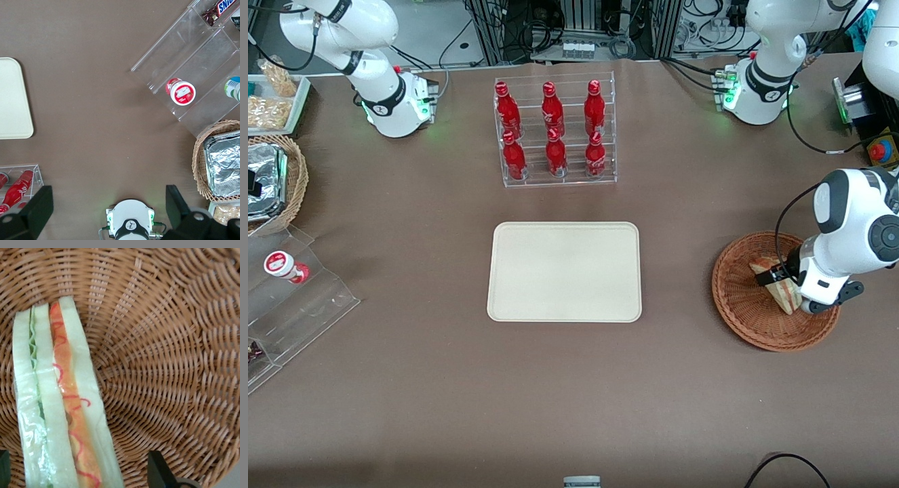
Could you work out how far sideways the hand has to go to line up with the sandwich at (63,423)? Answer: 0.7cm left
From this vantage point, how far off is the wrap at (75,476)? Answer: 11.8cm
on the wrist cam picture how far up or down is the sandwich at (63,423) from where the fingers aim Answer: 3.3cm up
